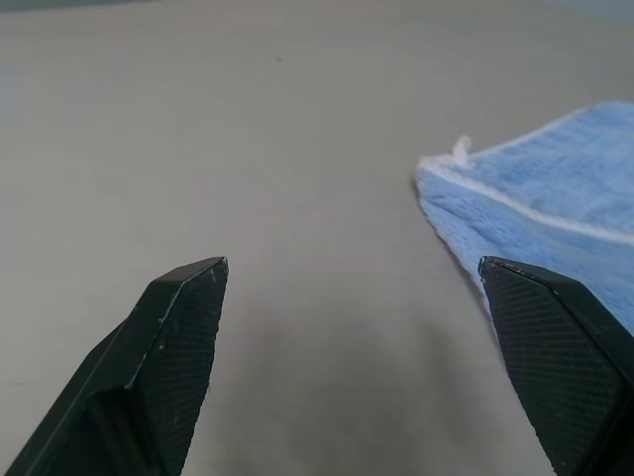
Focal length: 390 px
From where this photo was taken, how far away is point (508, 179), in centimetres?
About 21.7cm
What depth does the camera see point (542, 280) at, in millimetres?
About 77mm
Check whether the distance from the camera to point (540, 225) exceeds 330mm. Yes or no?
No
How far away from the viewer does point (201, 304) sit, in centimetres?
About 8.4cm
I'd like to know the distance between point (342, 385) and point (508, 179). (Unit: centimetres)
About 15.2cm
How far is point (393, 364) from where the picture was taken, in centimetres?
About 14.8cm
